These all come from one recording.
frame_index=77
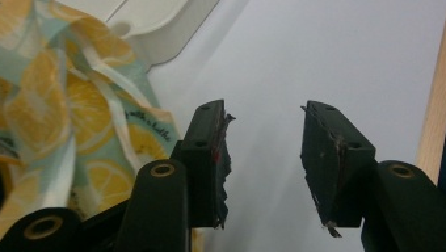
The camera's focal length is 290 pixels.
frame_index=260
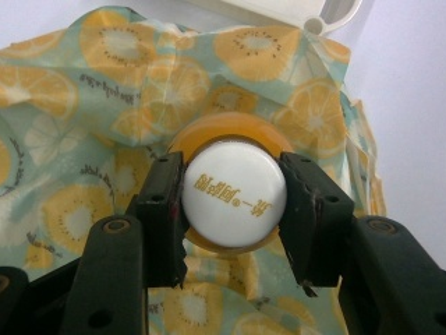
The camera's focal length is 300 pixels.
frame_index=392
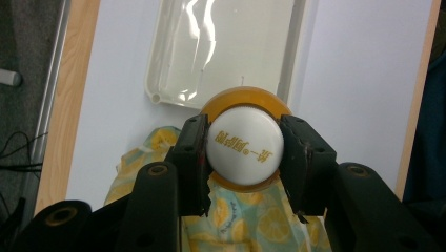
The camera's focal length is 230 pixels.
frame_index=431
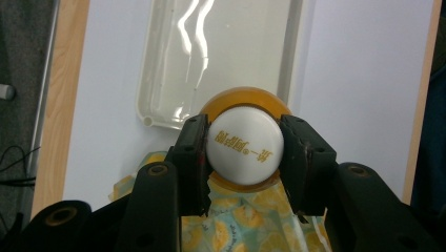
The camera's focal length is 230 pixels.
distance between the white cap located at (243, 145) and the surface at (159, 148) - 27.9 centimeters
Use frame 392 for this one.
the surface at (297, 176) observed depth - 8.1 centimeters
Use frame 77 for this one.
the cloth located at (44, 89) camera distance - 11.7 centimeters
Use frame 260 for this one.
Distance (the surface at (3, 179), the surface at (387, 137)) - 27.3 centimeters
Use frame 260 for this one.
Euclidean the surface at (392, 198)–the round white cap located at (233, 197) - 21.0 centimeters
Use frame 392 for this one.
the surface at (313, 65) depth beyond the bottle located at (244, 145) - 23.9 centimeters
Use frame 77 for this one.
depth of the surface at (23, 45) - 13.1 centimeters
